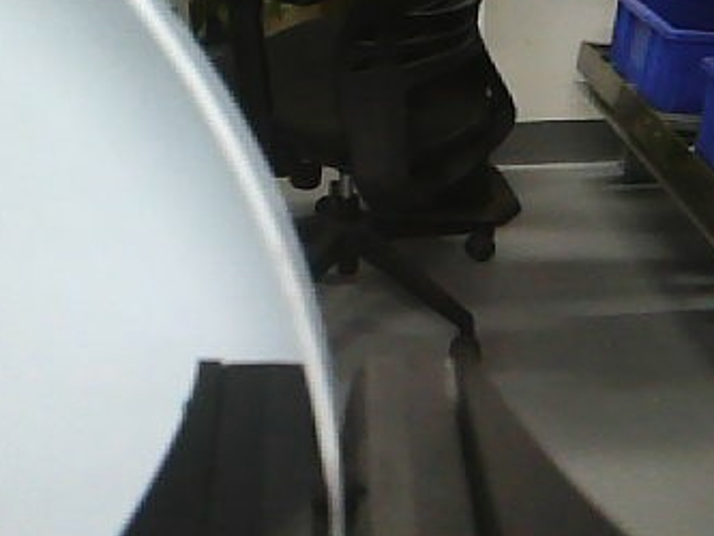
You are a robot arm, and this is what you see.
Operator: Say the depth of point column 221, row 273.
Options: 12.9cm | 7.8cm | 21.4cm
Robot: 12.9cm
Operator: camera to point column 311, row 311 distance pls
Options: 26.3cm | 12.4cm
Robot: 12.4cm
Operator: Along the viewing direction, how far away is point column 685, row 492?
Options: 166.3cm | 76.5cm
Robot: 166.3cm
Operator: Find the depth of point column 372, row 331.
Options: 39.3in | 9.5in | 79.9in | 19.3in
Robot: 79.9in
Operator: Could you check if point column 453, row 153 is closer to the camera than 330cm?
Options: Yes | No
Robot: Yes
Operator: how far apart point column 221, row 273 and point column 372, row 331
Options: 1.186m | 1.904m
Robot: 1.904m
